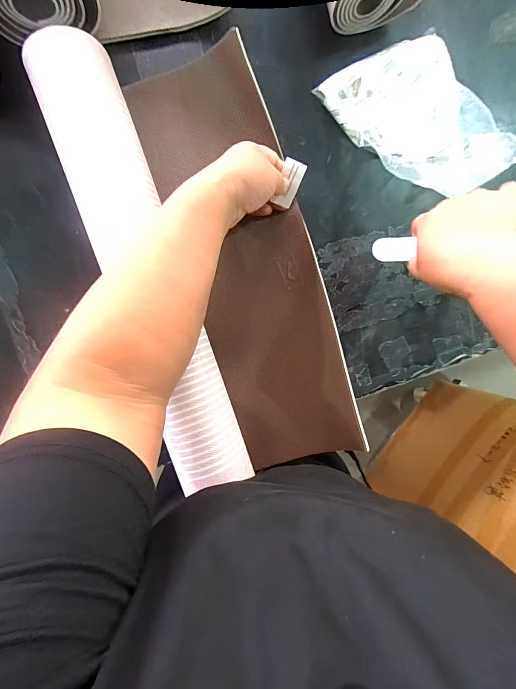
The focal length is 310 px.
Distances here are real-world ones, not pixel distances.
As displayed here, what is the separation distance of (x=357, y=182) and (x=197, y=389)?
13.59 inches

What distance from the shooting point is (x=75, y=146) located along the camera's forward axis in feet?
1.022

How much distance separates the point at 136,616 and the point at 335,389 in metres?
0.275

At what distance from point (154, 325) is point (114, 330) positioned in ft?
0.090

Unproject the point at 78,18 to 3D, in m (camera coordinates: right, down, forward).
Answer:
(-0.190, -0.345, 0.329)

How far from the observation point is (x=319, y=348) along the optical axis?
38.0 cm

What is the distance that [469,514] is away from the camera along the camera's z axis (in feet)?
2.368

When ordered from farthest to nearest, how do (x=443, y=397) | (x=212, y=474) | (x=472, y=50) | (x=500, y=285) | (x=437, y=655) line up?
(x=443, y=397) → (x=472, y=50) → (x=212, y=474) → (x=500, y=285) → (x=437, y=655)

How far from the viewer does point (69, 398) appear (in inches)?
7.86

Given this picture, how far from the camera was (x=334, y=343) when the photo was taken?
0.362m

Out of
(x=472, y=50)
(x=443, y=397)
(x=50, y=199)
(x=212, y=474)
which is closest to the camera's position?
(x=212, y=474)

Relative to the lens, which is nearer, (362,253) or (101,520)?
(101,520)

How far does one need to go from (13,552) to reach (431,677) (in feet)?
0.639

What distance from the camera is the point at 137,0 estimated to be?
0.354m

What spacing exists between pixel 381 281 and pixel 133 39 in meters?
0.426

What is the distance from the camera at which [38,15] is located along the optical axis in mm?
320

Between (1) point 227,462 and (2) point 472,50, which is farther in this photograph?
(2) point 472,50

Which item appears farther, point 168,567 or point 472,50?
point 472,50

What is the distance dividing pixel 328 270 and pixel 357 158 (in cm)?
15.4

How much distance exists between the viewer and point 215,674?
125mm

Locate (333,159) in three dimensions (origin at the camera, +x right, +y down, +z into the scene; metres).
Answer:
(0.099, -0.244, 0.410)

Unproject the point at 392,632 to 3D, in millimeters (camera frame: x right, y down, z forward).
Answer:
(67, 144, 156)

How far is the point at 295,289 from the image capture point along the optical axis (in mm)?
390
